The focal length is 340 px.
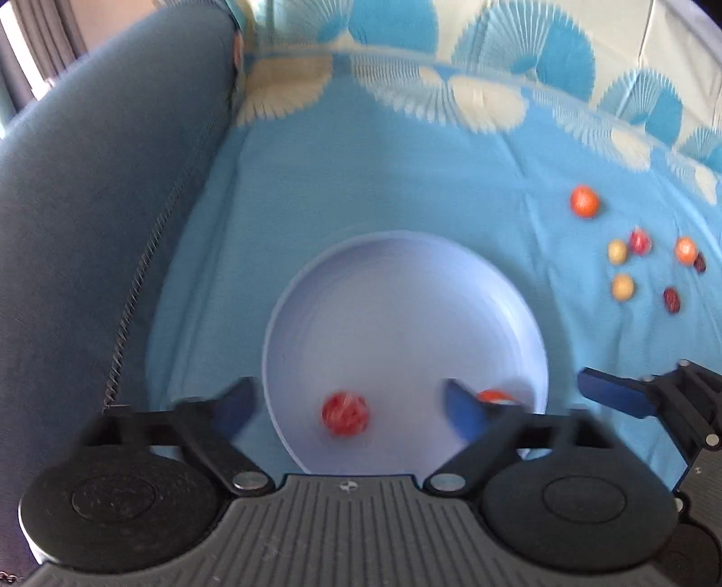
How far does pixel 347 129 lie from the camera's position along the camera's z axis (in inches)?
13.97

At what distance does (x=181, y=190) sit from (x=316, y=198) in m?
0.13

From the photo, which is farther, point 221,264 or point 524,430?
point 221,264

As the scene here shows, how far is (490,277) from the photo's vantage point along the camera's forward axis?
0.805 feet

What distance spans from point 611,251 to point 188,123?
1.514ft

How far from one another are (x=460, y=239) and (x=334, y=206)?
118 millimetres

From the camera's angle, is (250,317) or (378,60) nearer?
(250,317)

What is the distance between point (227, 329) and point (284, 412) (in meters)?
0.08

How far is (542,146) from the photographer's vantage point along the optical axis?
1.195 ft

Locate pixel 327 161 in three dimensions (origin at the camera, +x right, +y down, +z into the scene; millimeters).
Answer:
(-25, -145, 327)

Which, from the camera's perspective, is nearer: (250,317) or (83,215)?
(83,215)

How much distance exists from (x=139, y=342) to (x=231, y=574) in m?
0.23

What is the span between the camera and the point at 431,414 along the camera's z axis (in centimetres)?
21.5

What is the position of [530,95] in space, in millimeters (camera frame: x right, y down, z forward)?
(290, -334, 411)

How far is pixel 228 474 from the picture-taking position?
2.40 inches

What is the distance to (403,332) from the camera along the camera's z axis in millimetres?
240

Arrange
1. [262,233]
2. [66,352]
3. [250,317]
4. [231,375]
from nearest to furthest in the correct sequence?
[66,352] < [231,375] < [250,317] < [262,233]

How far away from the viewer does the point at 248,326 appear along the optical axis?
23.4 centimetres

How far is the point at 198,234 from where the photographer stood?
279 millimetres

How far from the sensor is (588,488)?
0.158ft

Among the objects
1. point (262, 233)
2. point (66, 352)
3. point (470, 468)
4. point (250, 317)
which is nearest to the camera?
point (470, 468)

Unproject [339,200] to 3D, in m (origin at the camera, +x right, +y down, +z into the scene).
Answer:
(-0.012, -0.094, 0.301)

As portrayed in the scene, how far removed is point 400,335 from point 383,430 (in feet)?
0.23
